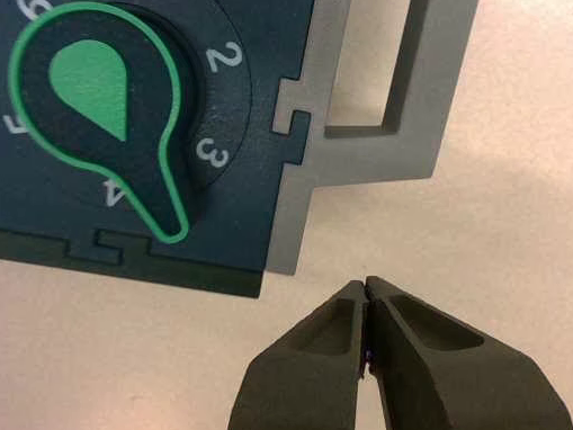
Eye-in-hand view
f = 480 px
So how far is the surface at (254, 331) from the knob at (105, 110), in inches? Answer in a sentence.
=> That's roughly 6.2 in.
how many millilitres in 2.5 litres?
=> 2500 ml
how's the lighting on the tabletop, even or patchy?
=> It's a bit uneven, with a brighter warm patch toward the lower left.
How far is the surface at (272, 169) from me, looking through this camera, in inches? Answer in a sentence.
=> I'd estimate 5.7 in.
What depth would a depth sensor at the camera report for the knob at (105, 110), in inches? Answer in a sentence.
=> It's roughly 5.3 in from the lens.
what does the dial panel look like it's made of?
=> It looks like plastic, possibly 3D printed.
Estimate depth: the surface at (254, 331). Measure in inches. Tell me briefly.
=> Somewhere near 10.2 in.
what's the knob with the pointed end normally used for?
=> selecting a numbered setting
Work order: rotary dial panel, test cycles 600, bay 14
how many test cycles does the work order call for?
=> The work order calls for 600 test cycles.
